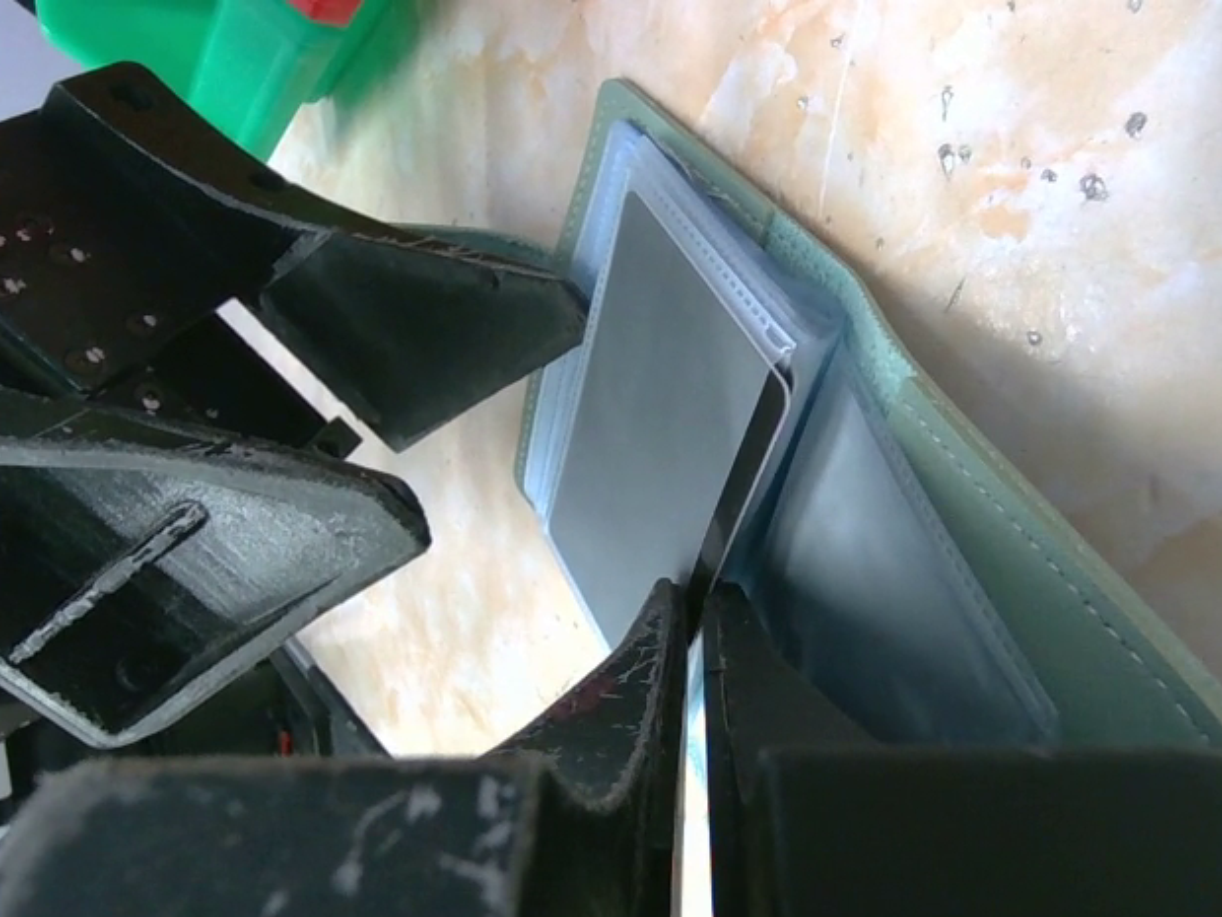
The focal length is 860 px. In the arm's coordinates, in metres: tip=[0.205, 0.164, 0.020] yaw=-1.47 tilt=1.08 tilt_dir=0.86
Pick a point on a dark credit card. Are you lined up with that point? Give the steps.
Dark credit card: at (651, 424)
Spot straight below the gripper: (755, 585)
Offset right in the picture ≈ -0.012 m
Offset up in the picture ≈ 0.029 m
Picture right, in the arm's axes = (cos(yaw), sin(yaw)) = (cos(-1.47), sin(-1.47)) = (0.101, -0.995)
Picture up, in the arm's axes = (-sin(yaw), cos(yaw)) = (0.995, 0.101)
Move = offset right × picture right + offset up × picture up = -0.012 × (0.101, -0.995) + 0.029 × (0.995, 0.101) = (0.028, 0.015) m
New position = tip + move = (0.205, 0.164) + (0.028, 0.015) = (0.233, 0.179) m
Length of the move = √(0.028² + 0.015²) = 0.032 m
Lined up (within 0.02 m)? 0.032 ≥ 0.02, so no
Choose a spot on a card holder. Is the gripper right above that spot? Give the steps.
Card holder: at (956, 444)
Spot straight below the gripper: (755, 585)
Offset right in the picture ≈ 0.047 m
Offset up in the picture ≈ 0.032 m
Picture right, in the arm's axes = (cos(yaw), sin(yaw)) = (cos(-1.47), sin(-1.47)) = (0.101, -0.995)
Picture up, in the arm's axes = (-sin(yaw), cos(yaw)) = (0.995, 0.101)
Move = offset right × picture right + offset up × picture up = 0.047 × (0.101, -0.995) + 0.032 × (0.995, 0.101) = (0.037, -0.044) m
New position = tip + move = (0.205, 0.164) + (0.037, -0.044) = (0.242, 0.120) m
Length of the move = √(0.037² + (-0.044)²) = 0.057 m
Lined up (within 0.02 m)? 0.057 ≥ 0.02, so no
